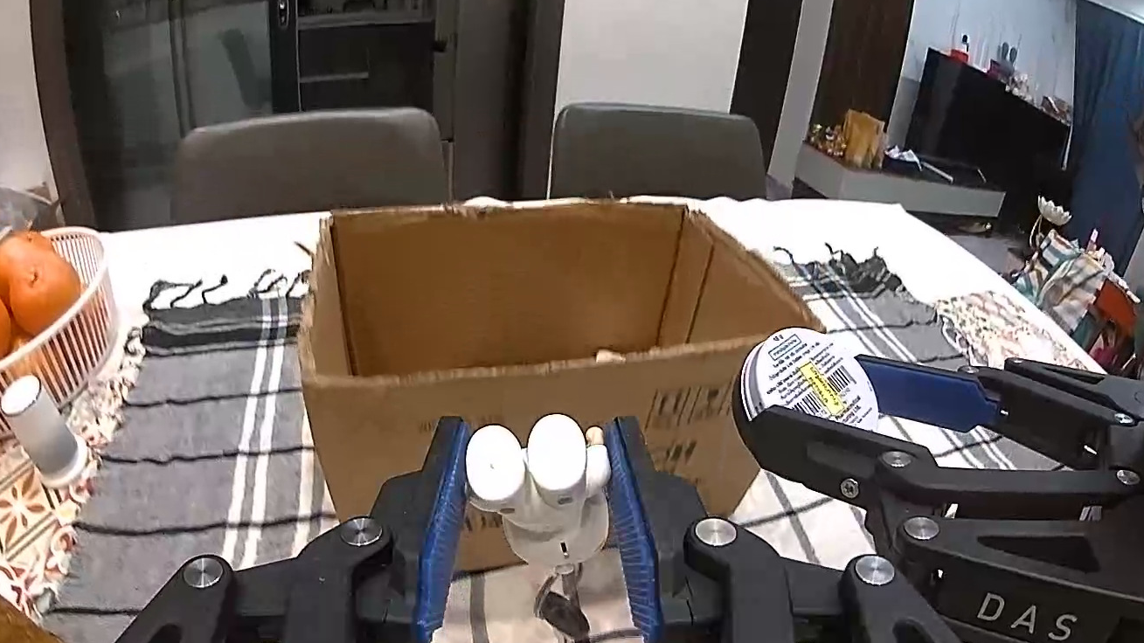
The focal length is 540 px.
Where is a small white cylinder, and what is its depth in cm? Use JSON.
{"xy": [496, 473], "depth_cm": 10.5}
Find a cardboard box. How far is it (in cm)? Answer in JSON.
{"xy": [477, 312], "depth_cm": 34.6}
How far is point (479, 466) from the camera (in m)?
0.106
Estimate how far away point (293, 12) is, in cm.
120.4
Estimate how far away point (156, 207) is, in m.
1.401
